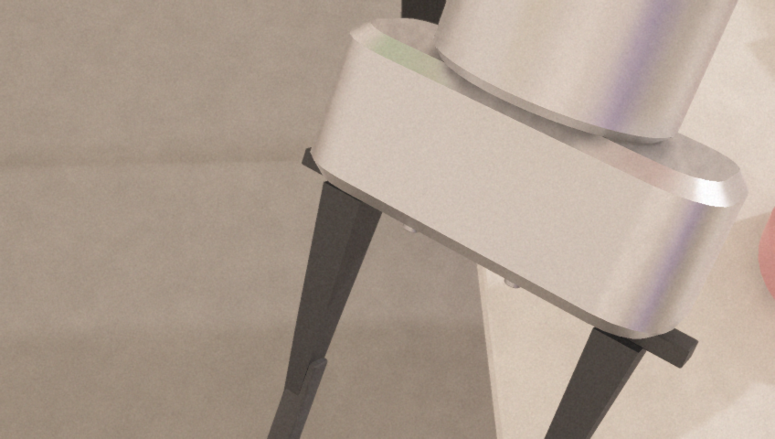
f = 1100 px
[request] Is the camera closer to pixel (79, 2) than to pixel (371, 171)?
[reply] No
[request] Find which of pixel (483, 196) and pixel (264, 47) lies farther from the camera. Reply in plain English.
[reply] Pixel (264, 47) is more distant.
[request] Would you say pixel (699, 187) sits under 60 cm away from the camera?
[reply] Yes
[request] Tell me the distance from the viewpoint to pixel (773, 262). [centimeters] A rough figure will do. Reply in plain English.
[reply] 74 cm, roughly.
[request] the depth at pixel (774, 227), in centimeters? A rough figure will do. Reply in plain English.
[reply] Pixel (774, 227) sits about 75 cm away.
